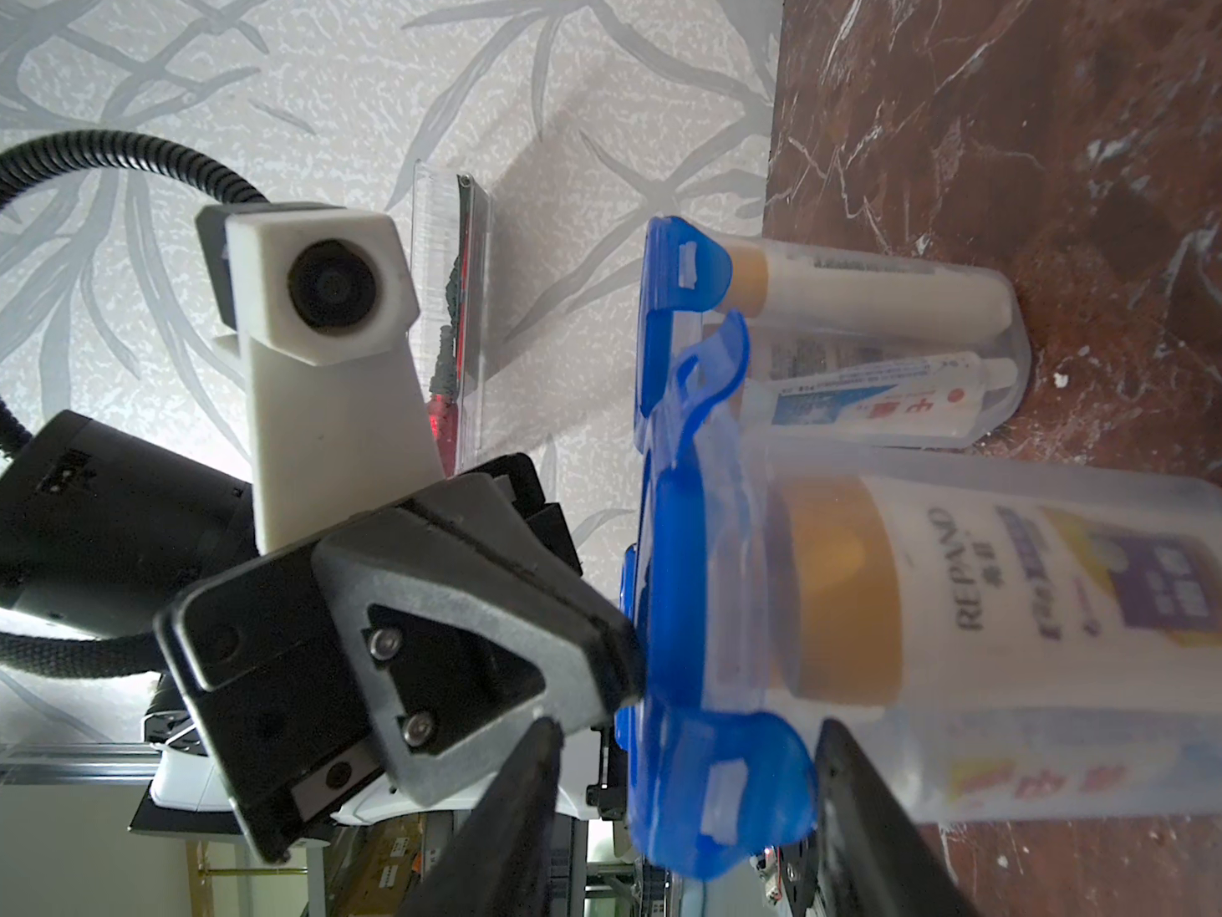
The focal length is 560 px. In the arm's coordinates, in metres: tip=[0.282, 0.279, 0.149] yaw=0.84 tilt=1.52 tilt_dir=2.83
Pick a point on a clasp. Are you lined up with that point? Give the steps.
Clasp: at (720, 791)
Spot straight below the gripper: (939, 751)
Gap right in the image ~ -0.004 m
Gap up in the image ~ -0.006 m
Image right, in the arm's axes = (cos(yaw), sin(yaw)) = (cos(0.84), sin(0.84)) = (0.667, 0.745)
Image up, in the arm's axes = (-sin(yaw), cos(yaw)) = (-0.745, 0.667)
Move = gap right * image right + gap up * image up = -0.004 * (0.667, 0.745) + (-0.006) * (-0.745, 0.667) = (0.002, -0.007) m
Target = tip + move = (0.282, 0.279) + (0.002, -0.007) = (0.284, 0.272) m
Distance to move = sqrt(0.002**2 + (-0.007)**2) = 0.007 m
Lined up (within 0.02 m)? 0.007 < 0.02, so yes
